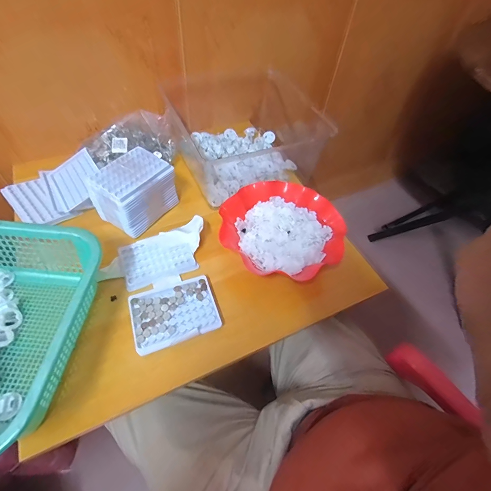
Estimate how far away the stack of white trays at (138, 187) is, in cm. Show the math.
Edges: (102, 219), (168, 163)
Actual span: about 16.5 cm
Apparent span = sqrt((168 - 102)^2 + (219 - 163)^2) = 87 px
Focal length: about 290 px
Depth = focal length * actual span / apparent span = 290 * 16.5 / 87 = 55.0 cm
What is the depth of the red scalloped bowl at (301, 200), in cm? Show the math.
Edges: (219, 231), (346, 231)
Actual span: about 24.3 cm
Apparent span = 346 - 219 = 127 px
Depth = focal length * actual span / apparent span = 290 * 24.3 / 127 = 55.5 cm
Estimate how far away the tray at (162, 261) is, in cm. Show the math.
Edges: (121, 272), (192, 247)
Actual span: about 13.8 cm
Apparent span = sqrt((192 - 121)^2 + (272 - 247)^2) = 75 px
Depth = focal length * actual span / apparent span = 290 * 13.8 / 75 = 53.4 cm
